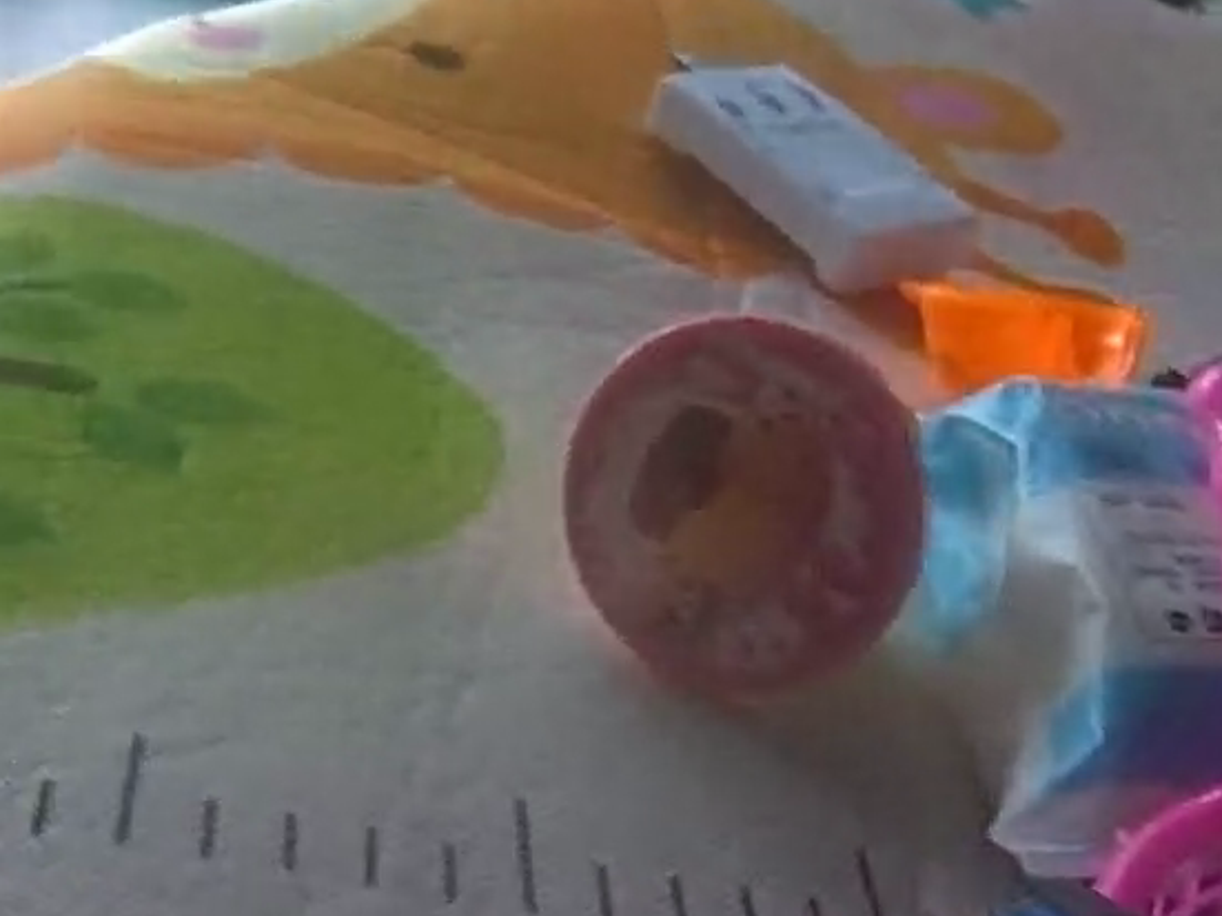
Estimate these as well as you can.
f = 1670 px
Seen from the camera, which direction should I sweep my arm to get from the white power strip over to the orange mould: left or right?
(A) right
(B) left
A

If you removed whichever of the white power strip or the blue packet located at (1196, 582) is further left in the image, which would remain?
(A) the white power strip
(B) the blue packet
B

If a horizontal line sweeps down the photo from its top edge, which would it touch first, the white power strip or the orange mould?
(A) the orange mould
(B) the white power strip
B

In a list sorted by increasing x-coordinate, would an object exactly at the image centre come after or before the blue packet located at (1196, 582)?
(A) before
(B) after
A

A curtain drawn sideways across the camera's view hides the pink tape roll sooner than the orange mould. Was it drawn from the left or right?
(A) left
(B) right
A

